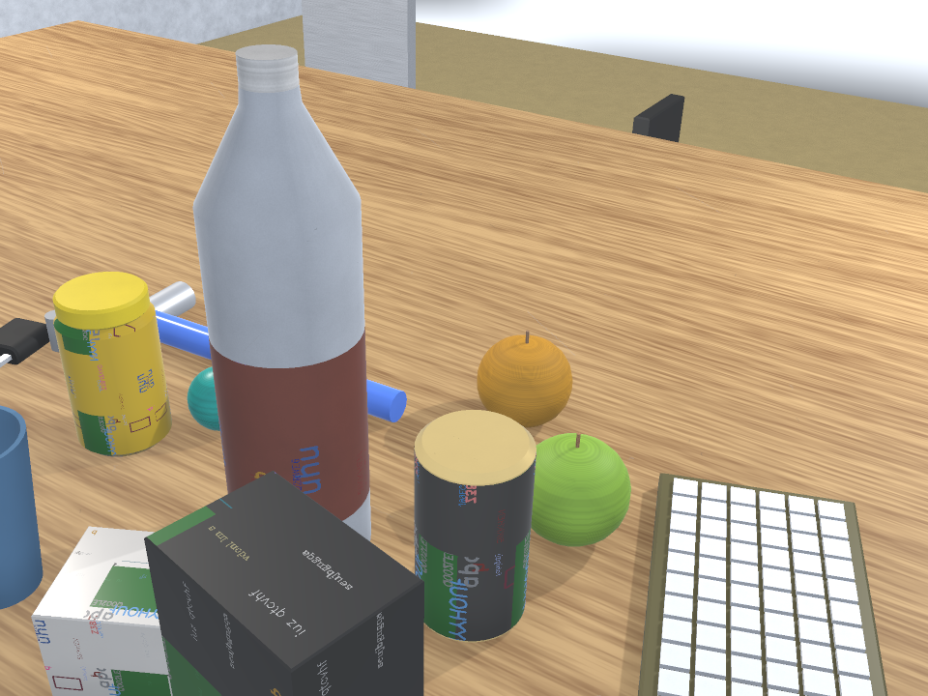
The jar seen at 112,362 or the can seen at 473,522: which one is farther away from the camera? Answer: the jar
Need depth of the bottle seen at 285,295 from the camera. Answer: 0.513 m
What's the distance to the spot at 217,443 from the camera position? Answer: 0.735 m
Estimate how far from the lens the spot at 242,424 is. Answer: 0.560 m
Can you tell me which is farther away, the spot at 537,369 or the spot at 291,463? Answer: the spot at 537,369
